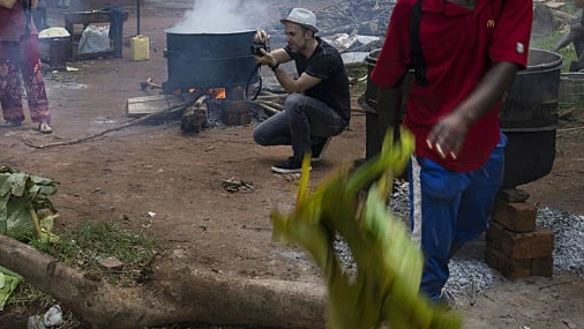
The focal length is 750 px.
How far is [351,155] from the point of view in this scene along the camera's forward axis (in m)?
7.45

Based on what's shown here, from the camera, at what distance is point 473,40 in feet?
9.78

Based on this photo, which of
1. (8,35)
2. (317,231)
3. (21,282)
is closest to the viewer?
(317,231)

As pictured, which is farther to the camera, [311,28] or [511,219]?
[311,28]

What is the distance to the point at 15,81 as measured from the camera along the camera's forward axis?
7733 mm

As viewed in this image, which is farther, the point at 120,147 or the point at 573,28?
the point at 573,28

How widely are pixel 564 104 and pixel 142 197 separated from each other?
512 cm

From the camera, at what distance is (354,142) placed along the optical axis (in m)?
7.94

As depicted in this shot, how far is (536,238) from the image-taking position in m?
4.41

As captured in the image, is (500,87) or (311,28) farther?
(311,28)

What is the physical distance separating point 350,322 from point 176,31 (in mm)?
7036

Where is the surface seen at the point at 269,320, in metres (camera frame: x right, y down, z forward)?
(-0.12, 0.76, 3.73)

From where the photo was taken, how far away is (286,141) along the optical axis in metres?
6.80

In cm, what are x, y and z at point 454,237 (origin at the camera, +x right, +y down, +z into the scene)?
(74, 33, 356)

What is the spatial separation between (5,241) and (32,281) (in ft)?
1.14

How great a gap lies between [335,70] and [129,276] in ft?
9.77

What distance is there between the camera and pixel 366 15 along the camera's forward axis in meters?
17.7

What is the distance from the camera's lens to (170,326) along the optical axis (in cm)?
381

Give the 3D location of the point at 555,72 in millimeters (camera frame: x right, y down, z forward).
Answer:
(1497, -534, 4421)

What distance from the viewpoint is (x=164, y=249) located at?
4.80 m

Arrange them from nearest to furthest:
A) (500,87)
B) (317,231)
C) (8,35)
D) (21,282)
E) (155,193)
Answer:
(317,231), (500,87), (21,282), (155,193), (8,35)

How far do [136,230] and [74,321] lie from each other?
135 cm

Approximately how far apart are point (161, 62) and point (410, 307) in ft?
38.0
